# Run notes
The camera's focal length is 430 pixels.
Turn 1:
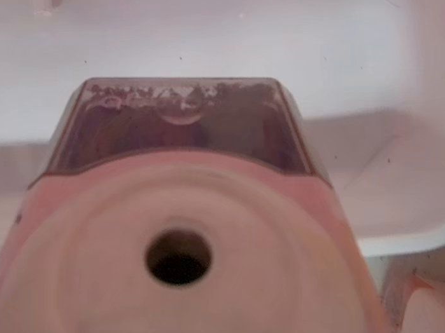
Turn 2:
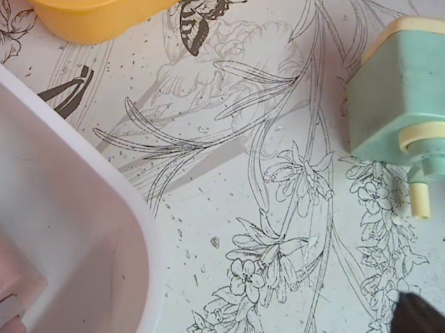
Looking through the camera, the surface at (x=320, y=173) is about 30.1 centimetres away.
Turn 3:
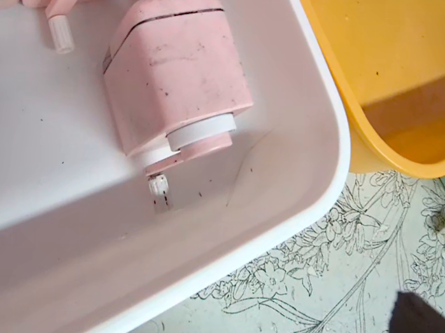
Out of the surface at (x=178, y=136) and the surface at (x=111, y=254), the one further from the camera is the surface at (x=111, y=254).
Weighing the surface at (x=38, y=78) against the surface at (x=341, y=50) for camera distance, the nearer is the surface at (x=38, y=78).
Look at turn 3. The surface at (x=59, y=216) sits 23.8 centimetres from the camera.
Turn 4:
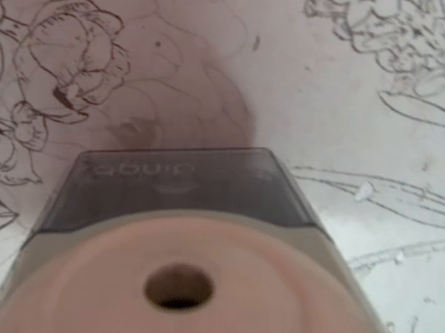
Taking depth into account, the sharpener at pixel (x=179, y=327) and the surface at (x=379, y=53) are 8.6 centimetres apart.
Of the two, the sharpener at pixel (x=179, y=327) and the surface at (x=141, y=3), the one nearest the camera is the sharpener at pixel (x=179, y=327).
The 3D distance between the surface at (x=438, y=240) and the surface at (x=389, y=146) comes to 3.4 centimetres.
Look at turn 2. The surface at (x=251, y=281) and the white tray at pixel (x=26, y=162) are 15.6 centimetres apart.
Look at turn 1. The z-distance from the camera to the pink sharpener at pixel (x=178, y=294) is 6.1 centimetres.
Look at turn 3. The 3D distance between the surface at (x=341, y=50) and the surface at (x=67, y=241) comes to 25.1 centimetres.
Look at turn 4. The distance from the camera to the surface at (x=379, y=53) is 11.8 centimetres.
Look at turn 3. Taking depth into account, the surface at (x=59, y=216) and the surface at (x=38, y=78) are 7.5 centimetres apart.
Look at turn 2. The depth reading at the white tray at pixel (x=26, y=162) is 26.9 centimetres.
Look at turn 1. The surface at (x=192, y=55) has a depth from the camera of 26.2 centimetres.
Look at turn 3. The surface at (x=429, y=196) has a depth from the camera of 37.1 centimetres.
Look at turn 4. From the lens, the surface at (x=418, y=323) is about 15.6 centimetres away.
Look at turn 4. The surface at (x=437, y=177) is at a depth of 13.6 centimetres.
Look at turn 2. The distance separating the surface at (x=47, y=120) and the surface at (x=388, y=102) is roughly 18.9 centimetres.
